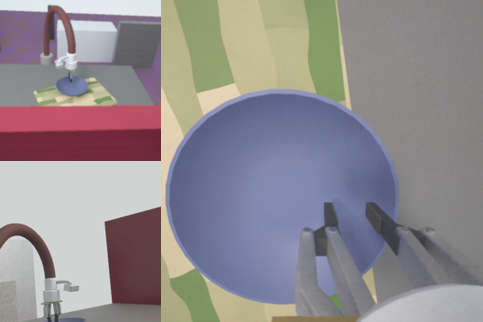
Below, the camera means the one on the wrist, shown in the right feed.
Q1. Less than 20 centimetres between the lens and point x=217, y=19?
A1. yes

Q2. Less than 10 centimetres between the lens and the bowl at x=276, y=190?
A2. no

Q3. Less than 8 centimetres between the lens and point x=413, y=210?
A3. no

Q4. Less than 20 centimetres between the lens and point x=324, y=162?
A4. yes

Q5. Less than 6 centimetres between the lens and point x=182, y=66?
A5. no

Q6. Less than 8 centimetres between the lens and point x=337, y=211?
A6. no

